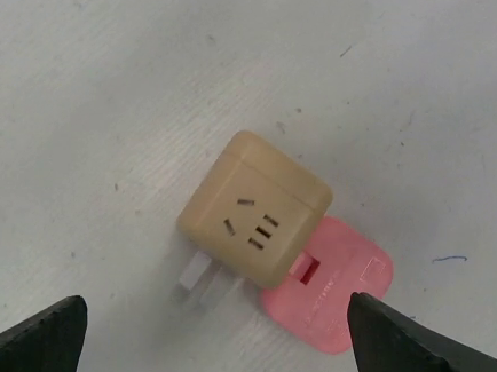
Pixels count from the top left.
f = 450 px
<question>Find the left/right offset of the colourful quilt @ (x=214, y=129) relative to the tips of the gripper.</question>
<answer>I don't see the colourful quilt anywhere in the frame.</answer>
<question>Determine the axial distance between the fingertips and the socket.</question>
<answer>Roughly 61 mm ahead of the tips.</answer>
